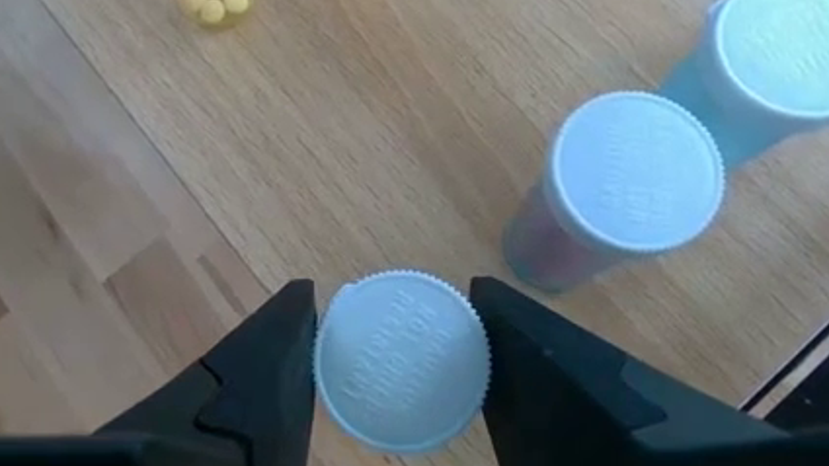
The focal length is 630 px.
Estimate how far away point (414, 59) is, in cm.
17.5
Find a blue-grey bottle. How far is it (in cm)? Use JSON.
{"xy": [402, 355], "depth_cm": 9.2}
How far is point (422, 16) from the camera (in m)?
0.18
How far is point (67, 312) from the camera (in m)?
0.31
